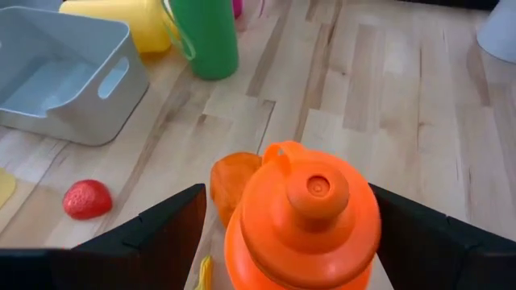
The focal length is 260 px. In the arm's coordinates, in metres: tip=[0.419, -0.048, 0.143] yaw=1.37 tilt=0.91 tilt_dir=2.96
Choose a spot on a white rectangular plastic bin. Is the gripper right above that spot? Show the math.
White rectangular plastic bin: at (74, 80)
Going straight down, the gripper lands at: (275, 257)
Error right in the image: about -0.279 m
Error up in the image: about 0.234 m
Image right, in the arm's axes = (cos(yaw), sin(yaw)) = (cos(1.37), sin(1.37)) = (0.199, 0.980)
Image up, in the arm's axes = (-sin(yaw), cos(yaw)) = (-0.980, 0.199)
Move = error right * image right + error up * image up = -0.279 * (0.199, 0.980) + 0.234 * (-0.980, 0.199) = (-0.285, -0.227) m
New position = tip + move = (0.419, -0.048) + (-0.285, -0.227) = (0.134, -0.275) m
Length of the move = sqrt((-0.285)^2 + (-0.227)^2) = 0.364 m
Lined up (within 0.02 m)? 0.364 >= 0.02, so no
